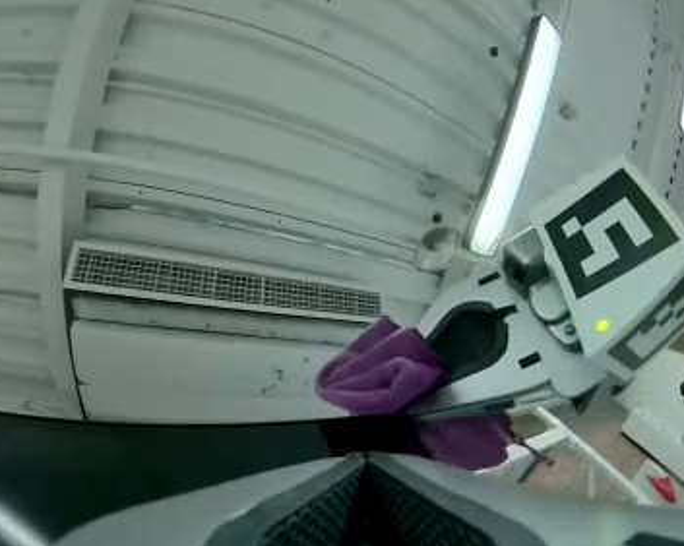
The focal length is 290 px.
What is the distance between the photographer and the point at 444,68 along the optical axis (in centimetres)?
128.1

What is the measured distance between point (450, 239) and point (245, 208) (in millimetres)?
850

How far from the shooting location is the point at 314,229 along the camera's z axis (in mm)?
1341

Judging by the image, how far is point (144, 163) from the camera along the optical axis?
82.8 centimetres

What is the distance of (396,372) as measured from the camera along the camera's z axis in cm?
15.5

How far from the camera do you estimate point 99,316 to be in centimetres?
88.6

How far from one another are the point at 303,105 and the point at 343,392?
1.260m

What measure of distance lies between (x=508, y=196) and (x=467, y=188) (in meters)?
0.414

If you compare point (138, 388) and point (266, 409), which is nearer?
point (138, 388)

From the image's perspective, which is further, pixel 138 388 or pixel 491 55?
pixel 491 55

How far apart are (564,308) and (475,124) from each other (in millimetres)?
1683

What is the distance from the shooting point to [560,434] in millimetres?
841

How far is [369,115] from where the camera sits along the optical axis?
1.254 metres

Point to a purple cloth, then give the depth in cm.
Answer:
(388,372), 15.6 cm

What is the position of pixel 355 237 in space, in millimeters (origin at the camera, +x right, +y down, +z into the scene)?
(65, -175, 1425)

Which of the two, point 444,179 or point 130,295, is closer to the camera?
point 130,295

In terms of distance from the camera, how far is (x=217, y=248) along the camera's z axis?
1220mm

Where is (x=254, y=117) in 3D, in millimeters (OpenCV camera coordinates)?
(-347, -627, 1108)
